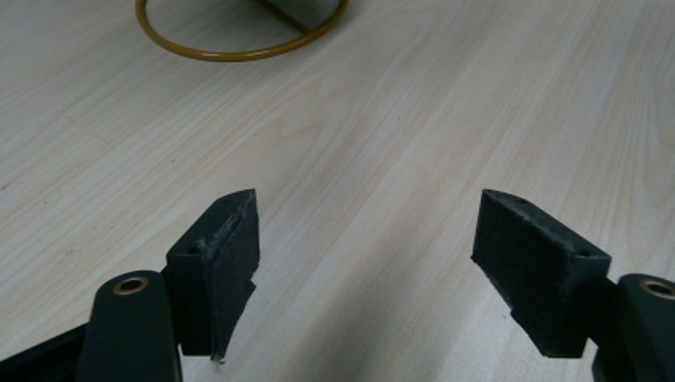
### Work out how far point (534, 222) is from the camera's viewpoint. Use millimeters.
It's 82 millimeters away.

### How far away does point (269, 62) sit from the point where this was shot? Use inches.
It's 9.0 inches away.

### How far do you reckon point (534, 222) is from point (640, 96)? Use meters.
Around 0.203 meters.

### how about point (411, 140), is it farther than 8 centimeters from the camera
Yep

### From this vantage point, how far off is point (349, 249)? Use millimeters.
It's 160 millimeters away.

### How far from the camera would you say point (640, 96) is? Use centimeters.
Close to 21.2 centimeters.

